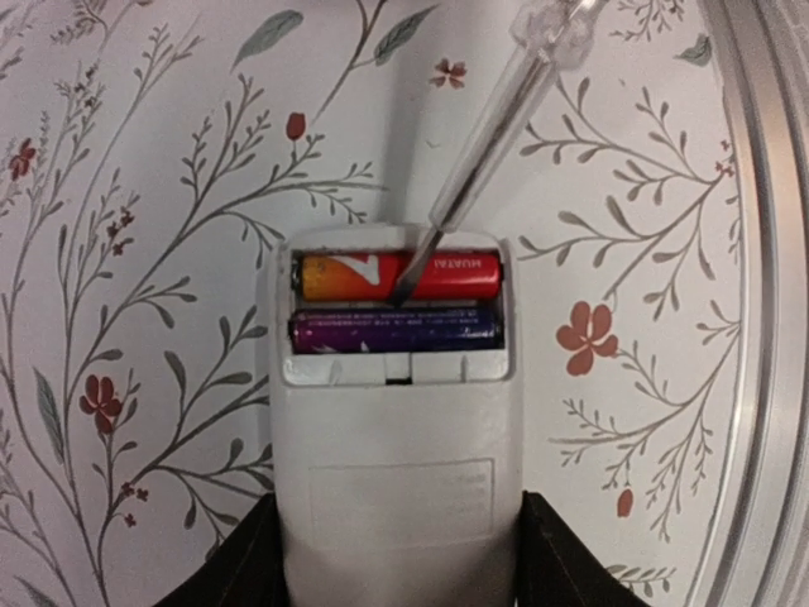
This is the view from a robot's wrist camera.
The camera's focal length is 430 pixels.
Put a dot at the midpoint of the metal rail seen at 770,304 and the red-orange battery seen at 395,271: is the red-orange battery seen at 395,271 to the dot's left or right?
[A] right [B] left
B

After mirroring the image left-to-right, is the metal rail seen at 770,304 on the left or right side?
[A] right [B] left
B

